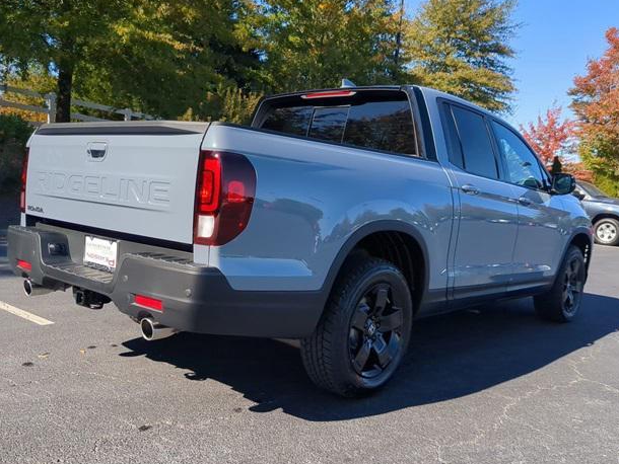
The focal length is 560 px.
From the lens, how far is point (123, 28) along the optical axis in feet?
36.4

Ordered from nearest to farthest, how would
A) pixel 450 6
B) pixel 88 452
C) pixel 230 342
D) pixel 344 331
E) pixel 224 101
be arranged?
1. pixel 88 452
2. pixel 344 331
3. pixel 230 342
4. pixel 224 101
5. pixel 450 6

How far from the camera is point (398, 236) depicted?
3563 mm

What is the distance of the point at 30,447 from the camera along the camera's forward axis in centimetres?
258

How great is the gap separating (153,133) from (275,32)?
49.6 ft

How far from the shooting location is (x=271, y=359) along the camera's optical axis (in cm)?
401

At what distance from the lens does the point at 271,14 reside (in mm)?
17283

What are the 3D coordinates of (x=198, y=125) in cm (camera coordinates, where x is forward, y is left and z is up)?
(270, 53, 51)

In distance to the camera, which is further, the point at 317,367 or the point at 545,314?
the point at 545,314

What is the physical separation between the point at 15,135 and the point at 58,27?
2.59 m

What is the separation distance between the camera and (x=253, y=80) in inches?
794

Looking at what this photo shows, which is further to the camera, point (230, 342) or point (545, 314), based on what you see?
point (545, 314)

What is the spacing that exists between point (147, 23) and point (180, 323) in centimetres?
1072

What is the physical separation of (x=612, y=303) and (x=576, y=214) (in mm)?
2090

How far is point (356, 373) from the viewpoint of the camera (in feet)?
10.8

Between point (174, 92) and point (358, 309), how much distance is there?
38.1 ft

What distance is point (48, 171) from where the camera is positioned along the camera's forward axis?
364 centimetres

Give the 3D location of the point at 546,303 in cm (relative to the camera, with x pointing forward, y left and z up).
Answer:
(565, -238, -72)

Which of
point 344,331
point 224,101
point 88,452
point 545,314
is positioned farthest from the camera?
point 224,101

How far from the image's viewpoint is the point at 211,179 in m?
2.61

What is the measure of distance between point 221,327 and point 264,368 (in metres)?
1.23

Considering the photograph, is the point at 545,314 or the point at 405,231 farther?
the point at 545,314

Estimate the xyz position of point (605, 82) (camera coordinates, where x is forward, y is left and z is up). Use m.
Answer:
(25.59, -13.42, 6.79)
